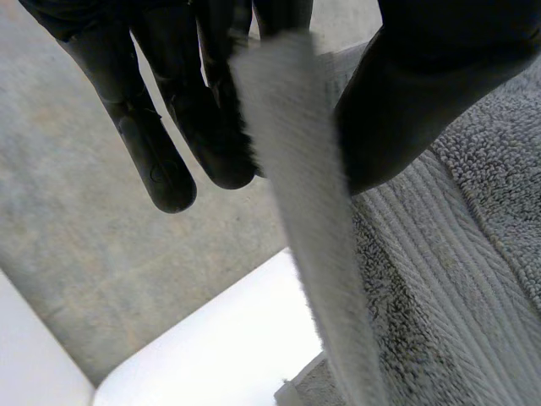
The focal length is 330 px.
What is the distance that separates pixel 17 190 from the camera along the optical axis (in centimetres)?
51.1

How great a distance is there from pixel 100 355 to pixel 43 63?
0.485 meters

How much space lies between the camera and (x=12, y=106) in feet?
1.658

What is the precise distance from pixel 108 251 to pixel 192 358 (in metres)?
0.233

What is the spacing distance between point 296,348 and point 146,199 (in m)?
0.363

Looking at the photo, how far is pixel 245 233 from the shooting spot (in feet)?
2.101

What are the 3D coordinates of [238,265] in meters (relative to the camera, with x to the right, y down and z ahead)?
(-0.062, 0.114, 0.636)

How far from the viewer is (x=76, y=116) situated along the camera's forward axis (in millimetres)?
535

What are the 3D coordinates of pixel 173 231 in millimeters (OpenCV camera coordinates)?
(-175, 46, 594)

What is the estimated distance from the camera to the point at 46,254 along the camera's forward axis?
0.526 meters

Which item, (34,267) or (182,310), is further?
(182,310)

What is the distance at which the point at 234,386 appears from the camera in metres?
0.366

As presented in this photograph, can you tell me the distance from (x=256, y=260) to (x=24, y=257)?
0.384m

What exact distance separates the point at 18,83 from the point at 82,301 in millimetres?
358

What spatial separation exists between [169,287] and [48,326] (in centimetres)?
19.4

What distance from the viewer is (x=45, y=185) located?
0.523 metres

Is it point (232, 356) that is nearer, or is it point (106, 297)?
point (232, 356)

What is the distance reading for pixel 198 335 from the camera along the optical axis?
0.515 metres

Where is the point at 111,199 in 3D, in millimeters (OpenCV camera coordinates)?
(-270, -11, 557)

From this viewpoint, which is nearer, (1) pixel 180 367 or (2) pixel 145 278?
(1) pixel 180 367

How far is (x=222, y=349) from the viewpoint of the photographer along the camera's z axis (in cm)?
44.2
